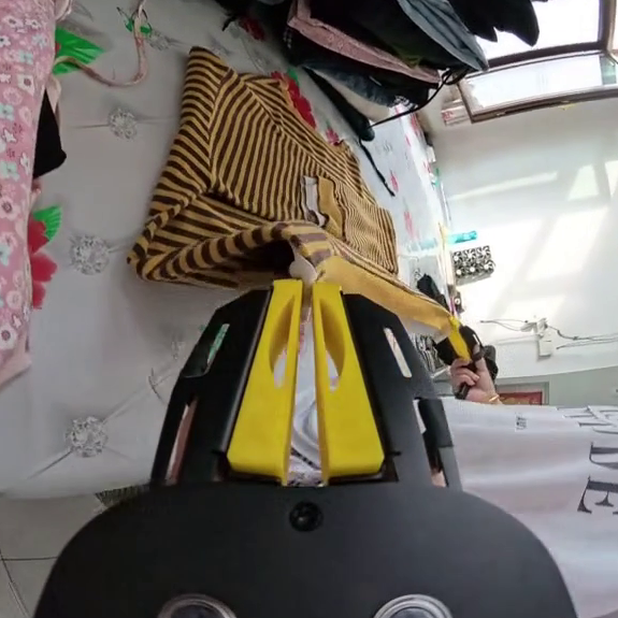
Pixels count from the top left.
> How far apart, point to point, are the striped long sleeve at column 256, row 186 and the bed at column 115, row 358? Tell me briefly.
27.2 cm or so.
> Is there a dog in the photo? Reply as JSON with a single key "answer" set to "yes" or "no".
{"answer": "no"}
> Is the striped long sleeve at column 256, row 186 nearer the camera than the surface at column 560, row 212, or is it the reverse? Tell me briefly.
The striped long sleeve at column 256, row 186, it seems.
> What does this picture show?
A black and yellow gripper is at a striped garment lying on a padded floral surface, with other clothes nearby and a person's hand holding another yellow-tipped tool.
> what is distance of the bed at column 115, row 358 to the camera
Tell me briefly.
Roughly 21.4 cm.
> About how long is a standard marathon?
A standard marathon is about 42.2 kilometres long.
> Camera distance of the surface at column 342, row 170? Tell me briefly.
Somewhere near 62.3 cm.
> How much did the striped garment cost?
The photo can't show what the garment cost, so I can't tell.
